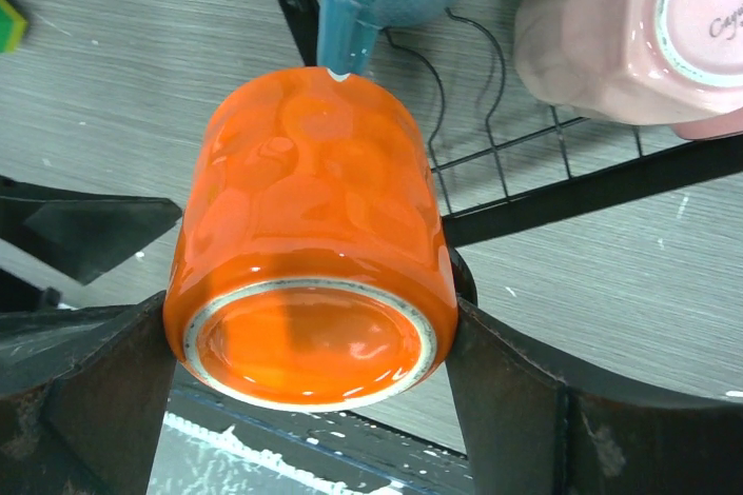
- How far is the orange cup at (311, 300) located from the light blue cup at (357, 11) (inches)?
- It comes to 5 inches.
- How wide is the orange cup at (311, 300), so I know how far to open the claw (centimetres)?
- About 7 centimetres across.
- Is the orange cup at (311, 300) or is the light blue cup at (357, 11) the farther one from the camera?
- That would be the light blue cup.
